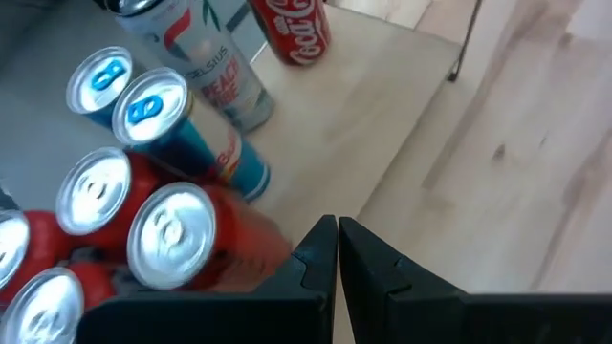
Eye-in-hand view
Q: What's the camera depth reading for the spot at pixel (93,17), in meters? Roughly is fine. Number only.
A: 1.99
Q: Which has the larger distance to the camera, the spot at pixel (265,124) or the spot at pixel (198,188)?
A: spot at pixel (265,124)
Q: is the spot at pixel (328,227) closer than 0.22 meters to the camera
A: Yes.
